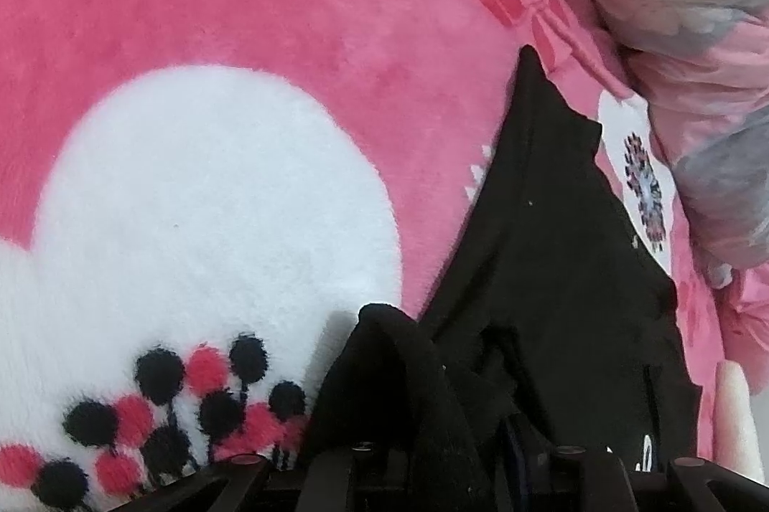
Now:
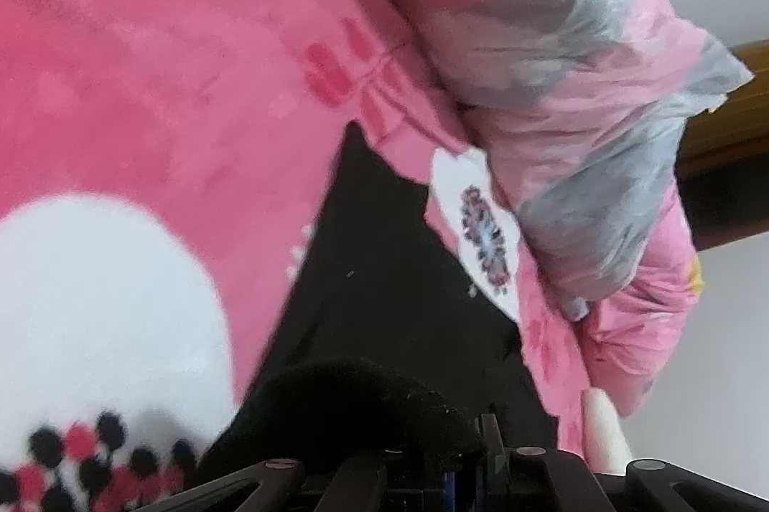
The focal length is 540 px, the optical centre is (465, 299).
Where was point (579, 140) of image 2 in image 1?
[741, 97]
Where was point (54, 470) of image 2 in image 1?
[166, 407]
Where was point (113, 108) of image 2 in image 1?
out of view
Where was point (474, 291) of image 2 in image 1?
[637, 243]
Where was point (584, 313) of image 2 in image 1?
[727, 281]
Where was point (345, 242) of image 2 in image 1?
[523, 169]
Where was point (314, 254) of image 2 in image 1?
[491, 179]
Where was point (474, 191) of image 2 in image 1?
[636, 139]
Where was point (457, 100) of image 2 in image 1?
[621, 43]
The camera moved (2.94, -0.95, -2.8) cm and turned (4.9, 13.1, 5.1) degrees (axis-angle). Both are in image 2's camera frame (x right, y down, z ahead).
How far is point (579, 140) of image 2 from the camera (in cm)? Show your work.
In image 1: (741, 97)
Lens distortion: too large to triangulate
Depth by eye: about 64.1 cm
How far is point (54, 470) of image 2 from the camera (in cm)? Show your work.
In image 1: (166, 407)
Lens distortion: too large to triangulate
Depth by eye: about 10.3 cm
